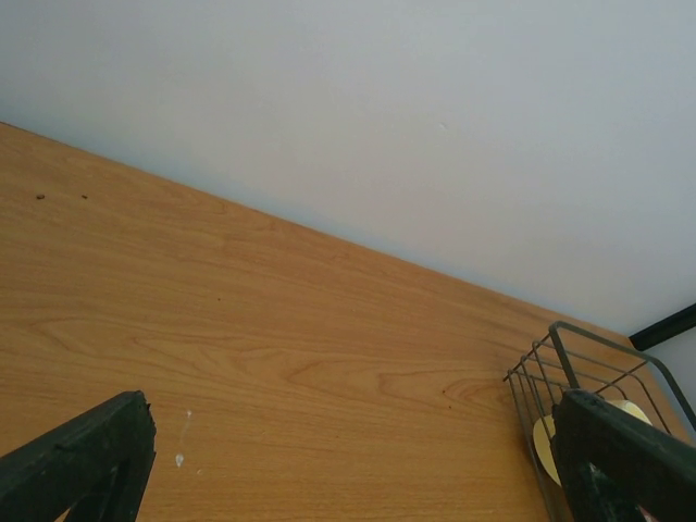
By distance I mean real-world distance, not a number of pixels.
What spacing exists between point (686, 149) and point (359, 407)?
510 millimetres

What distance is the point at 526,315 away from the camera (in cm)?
70.9

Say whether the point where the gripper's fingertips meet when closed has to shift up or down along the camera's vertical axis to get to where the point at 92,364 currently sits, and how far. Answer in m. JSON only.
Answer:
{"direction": "down", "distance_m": 0.041}

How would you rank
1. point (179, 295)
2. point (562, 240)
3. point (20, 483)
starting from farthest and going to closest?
point (562, 240) → point (179, 295) → point (20, 483)

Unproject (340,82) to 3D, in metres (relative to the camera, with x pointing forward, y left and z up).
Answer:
(0.414, 0.003, 0.176)

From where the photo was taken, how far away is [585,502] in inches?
3.20

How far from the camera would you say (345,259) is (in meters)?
0.544

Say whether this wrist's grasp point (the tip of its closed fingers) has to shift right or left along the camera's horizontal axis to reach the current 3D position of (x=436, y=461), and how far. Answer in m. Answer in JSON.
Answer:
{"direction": "right", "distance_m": 0.092}

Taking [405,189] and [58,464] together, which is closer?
[58,464]

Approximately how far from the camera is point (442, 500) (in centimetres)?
40.2

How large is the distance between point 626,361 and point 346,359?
65.7 cm

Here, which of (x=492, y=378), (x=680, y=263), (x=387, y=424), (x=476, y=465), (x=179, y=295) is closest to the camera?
(x=179, y=295)

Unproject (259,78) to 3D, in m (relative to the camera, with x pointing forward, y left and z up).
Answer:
(0.404, 0.081, 0.175)

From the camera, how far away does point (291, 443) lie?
1.174ft

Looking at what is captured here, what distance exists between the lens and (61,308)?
324 mm

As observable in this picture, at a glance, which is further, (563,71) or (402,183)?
(402,183)

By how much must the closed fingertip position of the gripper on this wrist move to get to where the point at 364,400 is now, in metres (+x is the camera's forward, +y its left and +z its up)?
(0.331, -0.019, -0.104)

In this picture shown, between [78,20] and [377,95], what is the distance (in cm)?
26.9

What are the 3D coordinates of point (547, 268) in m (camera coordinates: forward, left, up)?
(0.684, -0.328, -0.009)

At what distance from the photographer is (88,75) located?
1.266 feet

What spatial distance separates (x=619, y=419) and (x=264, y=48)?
39.9 centimetres

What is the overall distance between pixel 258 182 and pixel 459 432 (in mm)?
363

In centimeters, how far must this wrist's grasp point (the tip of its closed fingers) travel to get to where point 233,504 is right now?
26.6

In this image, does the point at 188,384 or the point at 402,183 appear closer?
the point at 188,384

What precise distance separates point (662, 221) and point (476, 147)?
354 millimetres

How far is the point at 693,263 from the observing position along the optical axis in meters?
0.720

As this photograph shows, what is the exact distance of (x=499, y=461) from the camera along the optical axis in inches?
18.65
